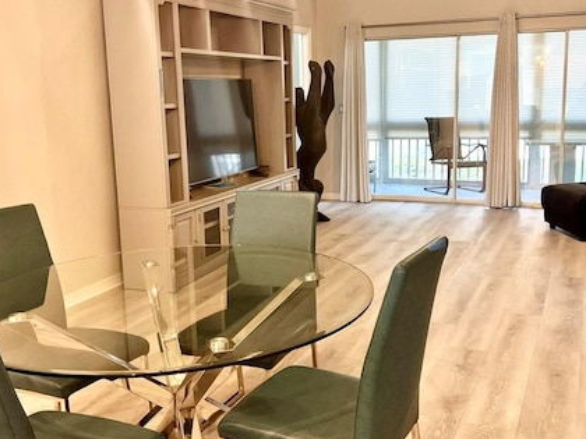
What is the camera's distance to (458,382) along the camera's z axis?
9.59 ft

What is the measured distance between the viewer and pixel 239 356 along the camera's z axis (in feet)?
5.77

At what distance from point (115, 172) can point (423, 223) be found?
3324mm

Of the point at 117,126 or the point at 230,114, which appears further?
the point at 230,114

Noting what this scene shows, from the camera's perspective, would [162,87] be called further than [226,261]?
Yes

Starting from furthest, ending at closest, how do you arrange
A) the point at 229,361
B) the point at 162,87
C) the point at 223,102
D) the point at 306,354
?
the point at 223,102 > the point at 162,87 > the point at 306,354 > the point at 229,361

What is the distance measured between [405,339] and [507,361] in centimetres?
174

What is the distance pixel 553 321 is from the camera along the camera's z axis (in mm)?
3614

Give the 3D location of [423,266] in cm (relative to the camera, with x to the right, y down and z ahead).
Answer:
(33, 12, 158)

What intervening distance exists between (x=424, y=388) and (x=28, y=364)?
1.79 m

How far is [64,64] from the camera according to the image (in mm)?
3865

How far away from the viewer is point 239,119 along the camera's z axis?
529cm

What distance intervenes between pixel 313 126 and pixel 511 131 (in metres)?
2.25

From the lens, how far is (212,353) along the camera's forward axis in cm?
181

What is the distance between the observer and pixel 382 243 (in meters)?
5.62

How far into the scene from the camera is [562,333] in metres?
3.43

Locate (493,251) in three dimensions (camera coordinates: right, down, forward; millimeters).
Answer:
(1680, 268, 5193)

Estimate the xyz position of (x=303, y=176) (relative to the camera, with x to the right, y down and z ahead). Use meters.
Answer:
(0.11, -0.46, 6.53)

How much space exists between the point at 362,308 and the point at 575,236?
4.16m

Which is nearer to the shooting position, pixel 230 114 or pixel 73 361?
pixel 73 361

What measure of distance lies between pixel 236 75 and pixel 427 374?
11.3 ft

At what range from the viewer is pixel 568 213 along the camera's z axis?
18.0ft

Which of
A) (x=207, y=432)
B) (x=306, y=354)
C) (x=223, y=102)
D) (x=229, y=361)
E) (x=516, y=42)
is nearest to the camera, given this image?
(x=229, y=361)
